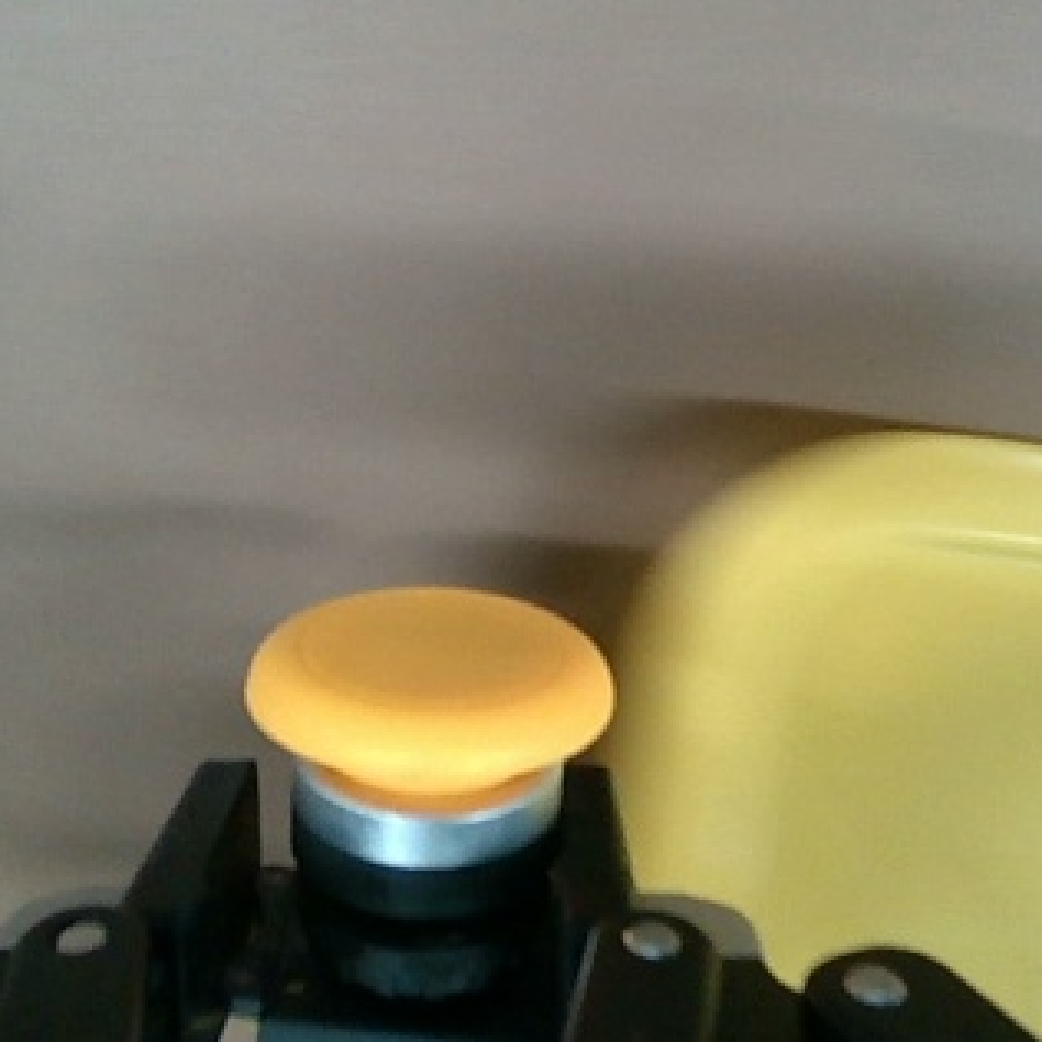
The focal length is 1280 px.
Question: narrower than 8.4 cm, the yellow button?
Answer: yes

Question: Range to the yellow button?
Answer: 12.8 cm.

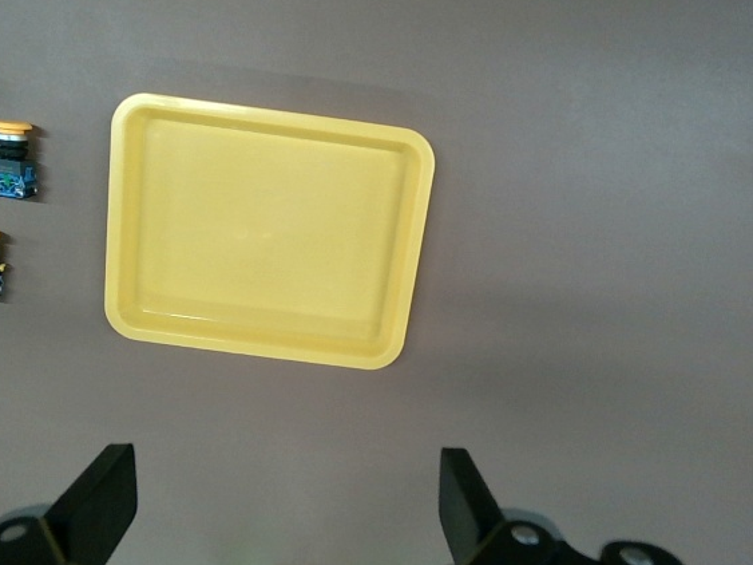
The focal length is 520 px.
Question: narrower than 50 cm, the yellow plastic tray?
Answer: yes

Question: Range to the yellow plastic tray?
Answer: 57.2 cm.

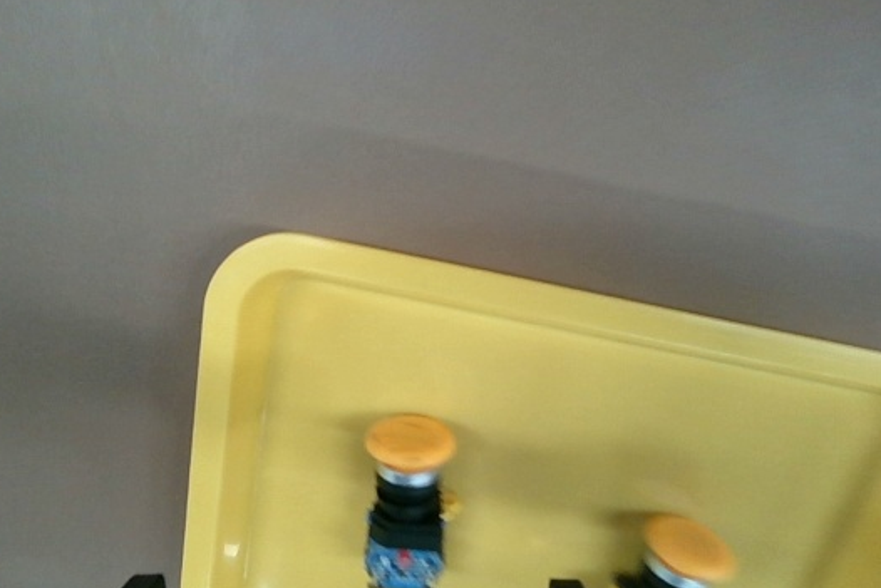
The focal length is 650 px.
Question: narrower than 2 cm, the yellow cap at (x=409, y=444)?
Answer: no

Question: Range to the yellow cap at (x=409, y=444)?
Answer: 28.0 cm.

